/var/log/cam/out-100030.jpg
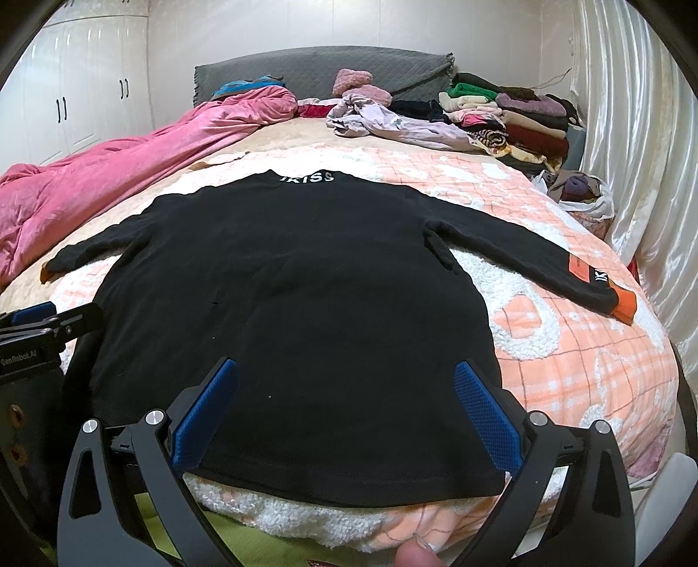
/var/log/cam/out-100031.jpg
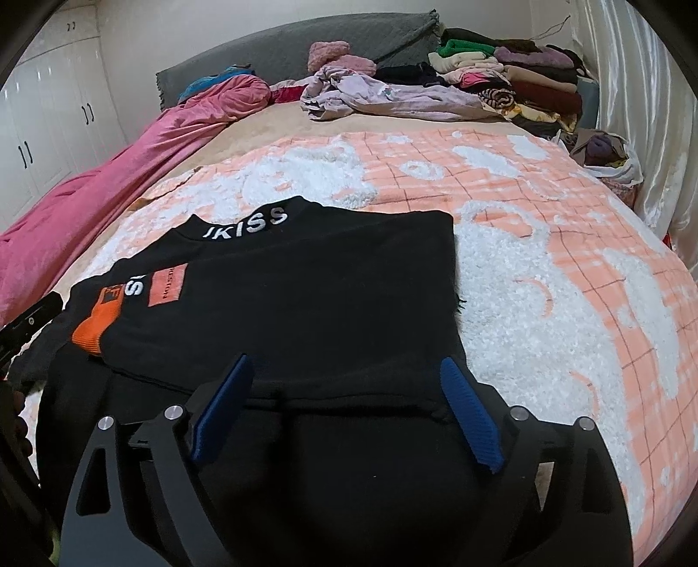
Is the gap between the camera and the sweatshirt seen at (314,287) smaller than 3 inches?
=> no
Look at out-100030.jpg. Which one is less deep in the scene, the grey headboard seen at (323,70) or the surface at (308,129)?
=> the surface at (308,129)
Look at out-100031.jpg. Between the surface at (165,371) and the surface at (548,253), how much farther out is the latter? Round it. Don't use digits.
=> two inches
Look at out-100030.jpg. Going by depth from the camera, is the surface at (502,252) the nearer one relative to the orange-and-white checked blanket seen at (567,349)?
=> no
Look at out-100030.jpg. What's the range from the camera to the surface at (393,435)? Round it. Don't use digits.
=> six inches
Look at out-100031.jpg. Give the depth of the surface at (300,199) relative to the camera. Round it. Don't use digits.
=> eleven inches
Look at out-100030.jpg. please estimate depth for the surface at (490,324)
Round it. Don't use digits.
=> eight inches
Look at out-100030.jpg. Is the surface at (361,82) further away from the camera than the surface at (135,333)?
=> yes
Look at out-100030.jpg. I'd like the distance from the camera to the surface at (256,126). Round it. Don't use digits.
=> forty-five inches
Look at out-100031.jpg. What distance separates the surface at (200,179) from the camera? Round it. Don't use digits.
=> eighteen inches
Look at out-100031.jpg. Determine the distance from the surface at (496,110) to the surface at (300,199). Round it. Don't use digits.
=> fifty-five inches
